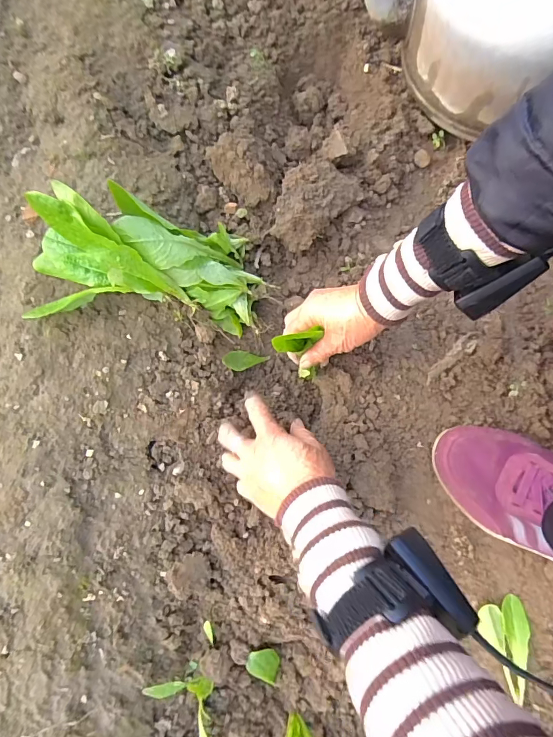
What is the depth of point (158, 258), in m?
0.369
